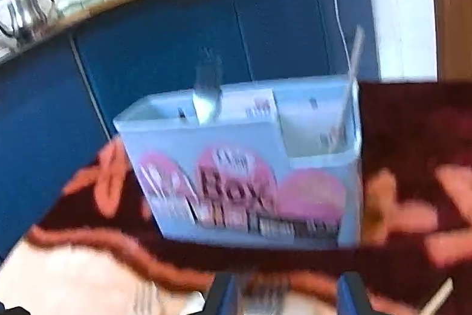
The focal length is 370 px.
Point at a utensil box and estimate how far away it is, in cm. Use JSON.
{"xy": [258, 175], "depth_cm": 26.1}
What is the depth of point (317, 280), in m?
0.259
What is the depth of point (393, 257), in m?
0.261
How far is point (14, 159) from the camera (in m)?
0.634
